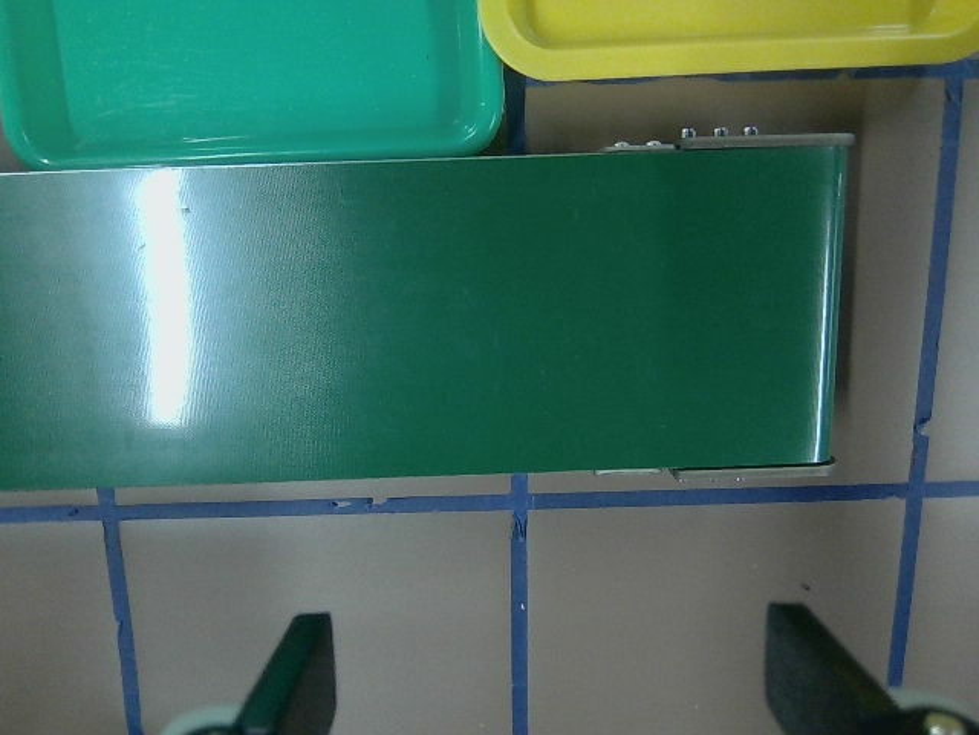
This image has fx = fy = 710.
Input: aligned with the glossy dark-green conveyor belt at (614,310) within 2 inches? Return JSON.
Output: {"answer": false}
Input: Estimate the distance between the camera and the glossy dark-green conveyor belt. Report lengths in inches. Return JSON.
Output: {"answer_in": 13.1}
